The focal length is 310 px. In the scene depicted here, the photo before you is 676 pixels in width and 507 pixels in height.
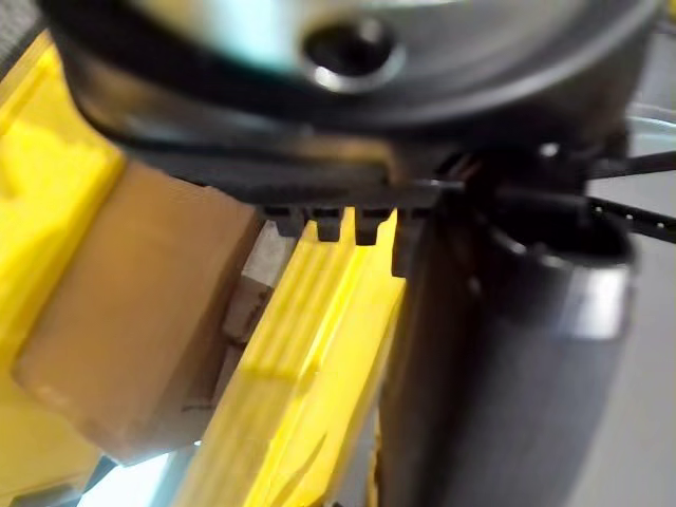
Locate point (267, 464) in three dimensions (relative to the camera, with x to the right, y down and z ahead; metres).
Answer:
(-0.051, 0.118, 0.192)

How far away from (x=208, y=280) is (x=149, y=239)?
0.403 ft

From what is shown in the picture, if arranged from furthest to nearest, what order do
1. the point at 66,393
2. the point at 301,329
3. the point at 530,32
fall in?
the point at 66,393, the point at 301,329, the point at 530,32

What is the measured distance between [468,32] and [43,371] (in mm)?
672

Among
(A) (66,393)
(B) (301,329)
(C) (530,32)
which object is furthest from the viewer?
(A) (66,393)

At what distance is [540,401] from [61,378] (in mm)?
634

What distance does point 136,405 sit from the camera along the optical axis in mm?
430

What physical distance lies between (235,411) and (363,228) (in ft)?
0.53

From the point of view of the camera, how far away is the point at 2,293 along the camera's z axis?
43.4 centimetres

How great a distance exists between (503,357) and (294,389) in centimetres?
17.3

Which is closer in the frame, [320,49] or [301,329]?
[320,49]

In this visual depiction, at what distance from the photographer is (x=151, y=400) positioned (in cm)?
42.7

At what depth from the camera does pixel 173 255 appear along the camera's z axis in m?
0.46

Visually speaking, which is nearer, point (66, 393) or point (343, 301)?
point (343, 301)

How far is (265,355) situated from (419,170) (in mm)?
191

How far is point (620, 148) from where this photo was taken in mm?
55

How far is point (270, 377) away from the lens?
8.15 inches

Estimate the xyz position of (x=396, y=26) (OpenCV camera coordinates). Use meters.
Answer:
(0.006, -0.031, 0.040)

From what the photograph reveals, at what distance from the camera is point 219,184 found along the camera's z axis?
6.5 centimetres

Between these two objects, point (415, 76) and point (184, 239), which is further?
point (184, 239)

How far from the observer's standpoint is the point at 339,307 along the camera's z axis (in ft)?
0.69

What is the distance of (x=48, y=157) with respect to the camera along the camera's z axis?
0.43 meters

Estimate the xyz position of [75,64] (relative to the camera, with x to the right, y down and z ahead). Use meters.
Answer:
(-0.039, -0.029, 0.043)
